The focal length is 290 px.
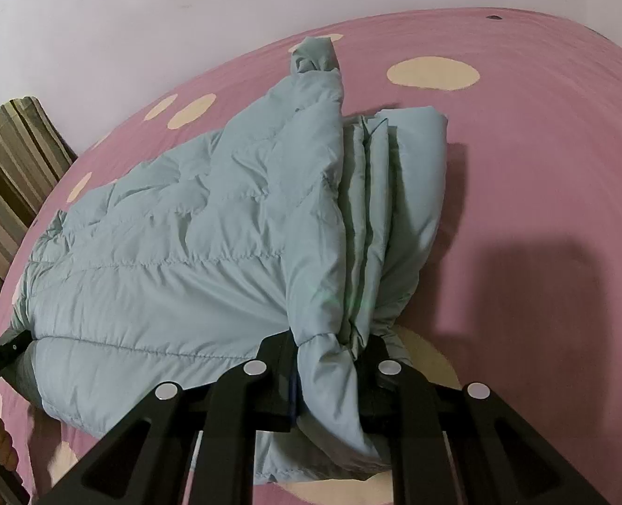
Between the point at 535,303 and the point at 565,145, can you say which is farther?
the point at 565,145

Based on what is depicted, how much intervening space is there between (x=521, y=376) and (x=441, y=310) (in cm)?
5.4

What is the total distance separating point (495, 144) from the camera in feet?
0.59

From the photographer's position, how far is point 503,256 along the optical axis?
134mm

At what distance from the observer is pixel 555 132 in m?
0.17

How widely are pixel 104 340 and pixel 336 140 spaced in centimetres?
18.9

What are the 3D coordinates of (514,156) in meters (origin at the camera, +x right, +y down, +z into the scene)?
(0.149, -0.071, 0.169)

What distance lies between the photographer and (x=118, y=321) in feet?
0.52

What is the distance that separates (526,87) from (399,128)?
0.748 feet

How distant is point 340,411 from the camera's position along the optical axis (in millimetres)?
70

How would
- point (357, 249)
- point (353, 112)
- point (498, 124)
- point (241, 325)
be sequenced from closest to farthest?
point (357, 249) < point (241, 325) < point (498, 124) < point (353, 112)

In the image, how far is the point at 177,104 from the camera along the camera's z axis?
21.21 inches

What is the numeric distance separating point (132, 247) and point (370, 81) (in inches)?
11.83

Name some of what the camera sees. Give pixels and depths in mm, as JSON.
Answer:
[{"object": "jacket", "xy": [183, 231], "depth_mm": 181}, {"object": "bedspread", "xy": [557, 151], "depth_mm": 159}]

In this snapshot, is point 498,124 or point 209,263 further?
point 498,124

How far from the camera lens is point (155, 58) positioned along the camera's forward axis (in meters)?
0.63

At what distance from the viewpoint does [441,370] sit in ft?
0.38

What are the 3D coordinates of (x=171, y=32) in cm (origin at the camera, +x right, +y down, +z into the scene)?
(-39.3, -60.3, 56.7)
